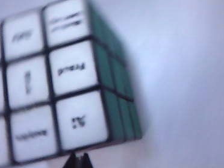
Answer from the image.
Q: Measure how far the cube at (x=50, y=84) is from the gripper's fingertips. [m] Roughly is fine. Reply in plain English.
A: Right now, the cube at (x=50, y=84) is 0.03 meters from the gripper tips.
